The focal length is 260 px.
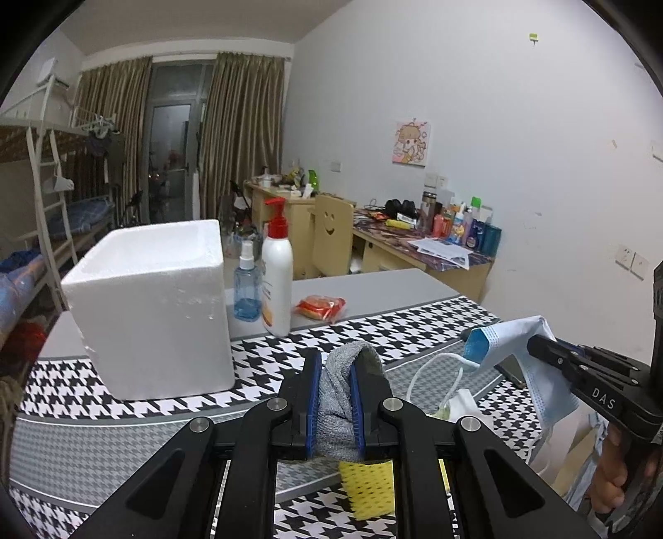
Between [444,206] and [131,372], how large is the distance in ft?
4.668

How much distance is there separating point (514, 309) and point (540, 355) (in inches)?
43.84

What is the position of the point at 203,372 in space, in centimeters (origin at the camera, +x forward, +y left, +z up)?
(24.0, 14.0, -9.1)

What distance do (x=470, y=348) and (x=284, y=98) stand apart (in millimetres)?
4139

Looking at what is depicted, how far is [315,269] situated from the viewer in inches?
61.88

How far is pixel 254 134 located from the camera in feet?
10.037

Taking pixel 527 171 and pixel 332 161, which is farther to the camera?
pixel 332 161

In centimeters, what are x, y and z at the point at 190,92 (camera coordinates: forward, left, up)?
(239.0, 203.4, 279.9)

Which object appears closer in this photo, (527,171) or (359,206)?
(527,171)

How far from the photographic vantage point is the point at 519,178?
88.0 centimetres

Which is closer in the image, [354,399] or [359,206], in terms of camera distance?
[354,399]

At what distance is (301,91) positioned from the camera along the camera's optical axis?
8.461ft

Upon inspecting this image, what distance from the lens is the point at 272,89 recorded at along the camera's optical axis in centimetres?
281.8

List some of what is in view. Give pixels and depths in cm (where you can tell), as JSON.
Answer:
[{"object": "houndstooth mat", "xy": [124, 464]}, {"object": "grey sock", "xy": [338, 414], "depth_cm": 8.9}]

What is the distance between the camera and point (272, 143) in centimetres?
323.2

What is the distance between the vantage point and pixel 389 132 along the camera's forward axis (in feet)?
5.069

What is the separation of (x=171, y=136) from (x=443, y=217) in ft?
11.953

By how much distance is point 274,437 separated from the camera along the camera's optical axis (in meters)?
0.062
